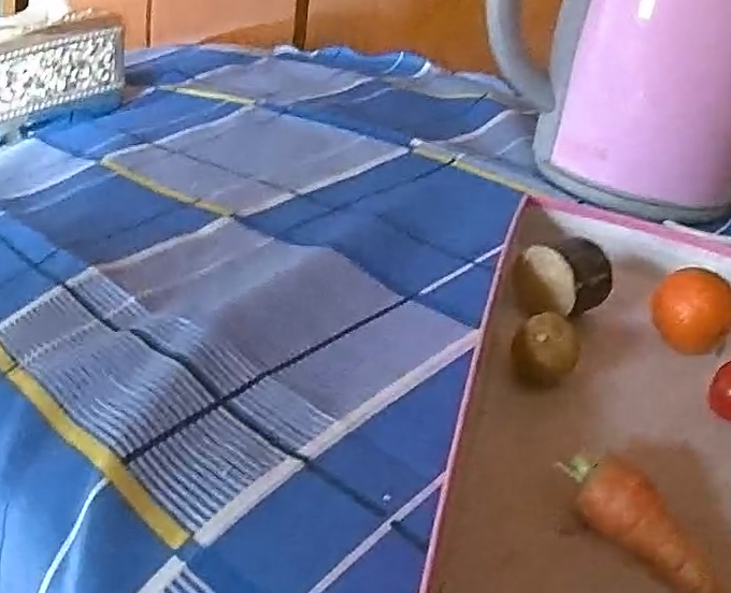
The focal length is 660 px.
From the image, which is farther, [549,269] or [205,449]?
[549,269]

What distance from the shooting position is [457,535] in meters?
0.183

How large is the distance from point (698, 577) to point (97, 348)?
23.9 centimetres

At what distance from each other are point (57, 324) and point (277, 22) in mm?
694

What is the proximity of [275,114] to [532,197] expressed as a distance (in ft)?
0.969

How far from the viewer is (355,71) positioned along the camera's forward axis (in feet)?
2.364

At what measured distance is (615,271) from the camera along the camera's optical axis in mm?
334

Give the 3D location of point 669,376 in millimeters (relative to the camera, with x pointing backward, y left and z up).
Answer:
(-258, -128, -30)

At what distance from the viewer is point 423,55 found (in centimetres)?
74.0

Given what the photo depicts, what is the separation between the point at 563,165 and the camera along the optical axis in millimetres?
428

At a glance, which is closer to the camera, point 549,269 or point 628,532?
point 628,532

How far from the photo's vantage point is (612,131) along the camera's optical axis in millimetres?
396

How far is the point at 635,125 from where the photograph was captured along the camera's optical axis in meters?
0.387

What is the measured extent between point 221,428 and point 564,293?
14.9cm

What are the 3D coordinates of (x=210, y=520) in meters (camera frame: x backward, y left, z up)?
(-0.188, 0.049, -0.064)

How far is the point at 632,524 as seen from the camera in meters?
0.171

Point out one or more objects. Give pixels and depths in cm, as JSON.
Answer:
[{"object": "dark cut cylinder", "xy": [568, 276], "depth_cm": 26.8}, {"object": "kiwi", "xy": [542, 348], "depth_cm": 23.5}, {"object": "pink kettle", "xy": [641, 37], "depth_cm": 36.4}, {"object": "tissue box", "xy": [34, 75], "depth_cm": 54.3}, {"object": "carrot", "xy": [649, 528], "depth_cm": 17.0}]

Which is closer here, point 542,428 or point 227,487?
point 227,487
